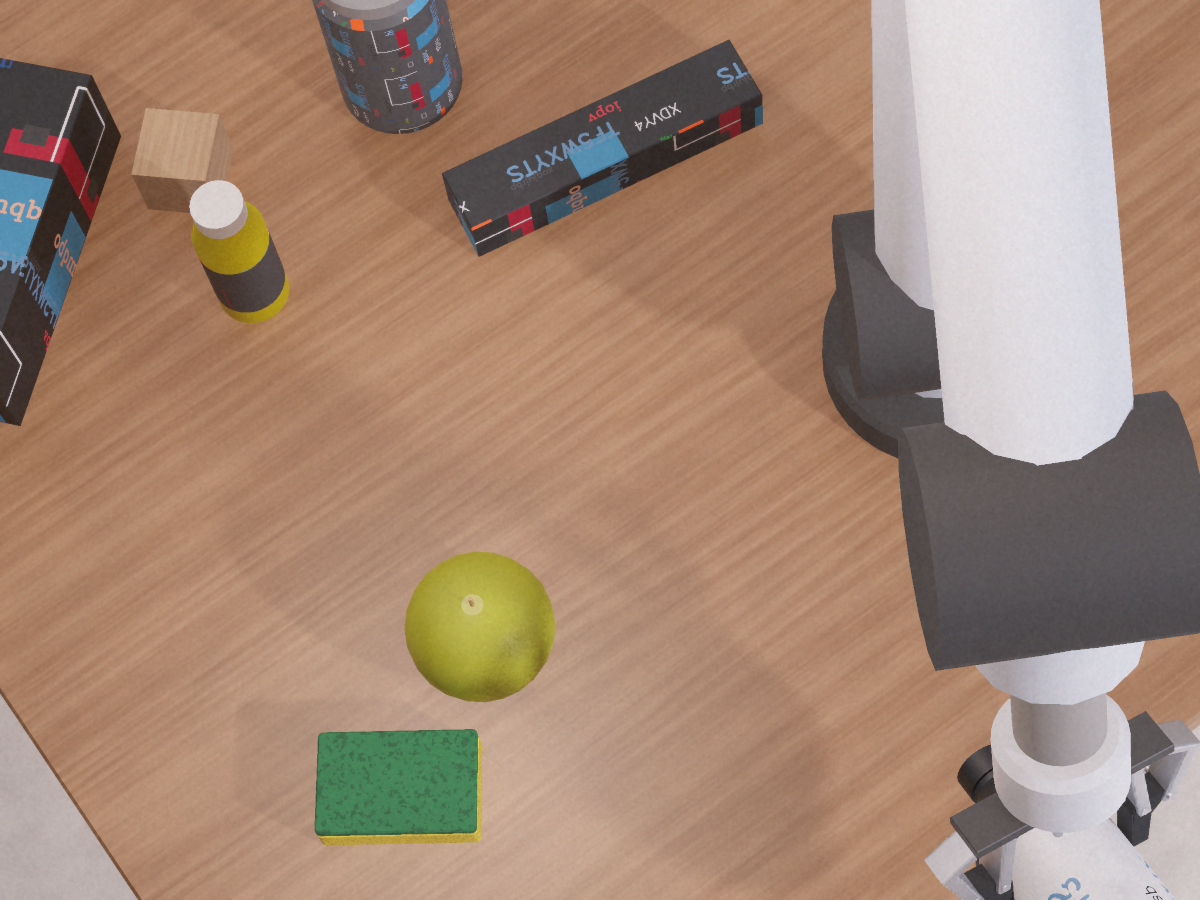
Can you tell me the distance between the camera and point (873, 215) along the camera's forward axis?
1.451 meters

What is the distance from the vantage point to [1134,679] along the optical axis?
1.474 metres

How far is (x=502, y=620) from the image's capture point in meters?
1.434

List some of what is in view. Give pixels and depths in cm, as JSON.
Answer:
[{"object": "box", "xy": [604, 147], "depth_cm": 157.7}, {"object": "sponge", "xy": [399, 787], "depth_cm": 145.1}]

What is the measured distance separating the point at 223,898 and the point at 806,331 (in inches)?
18.15

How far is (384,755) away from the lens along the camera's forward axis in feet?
4.783

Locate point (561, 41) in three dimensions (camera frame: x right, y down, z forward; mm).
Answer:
(-24, -250, 1648)

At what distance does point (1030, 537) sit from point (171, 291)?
2.279 ft

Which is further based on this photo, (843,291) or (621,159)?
(621,159)

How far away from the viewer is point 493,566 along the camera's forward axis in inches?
57.11

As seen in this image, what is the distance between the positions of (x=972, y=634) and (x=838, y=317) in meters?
0.471

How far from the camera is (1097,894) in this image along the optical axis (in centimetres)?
127.3

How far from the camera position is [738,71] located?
159.0 cm

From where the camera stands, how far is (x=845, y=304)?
1472mm

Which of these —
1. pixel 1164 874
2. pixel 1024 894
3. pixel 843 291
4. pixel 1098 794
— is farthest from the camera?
pixel 1164 874

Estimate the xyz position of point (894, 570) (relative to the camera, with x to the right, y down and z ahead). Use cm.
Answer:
(16.4, 6.7, 150.7)

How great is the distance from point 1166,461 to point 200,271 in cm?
71.5

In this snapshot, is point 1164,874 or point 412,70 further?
point 1164,874
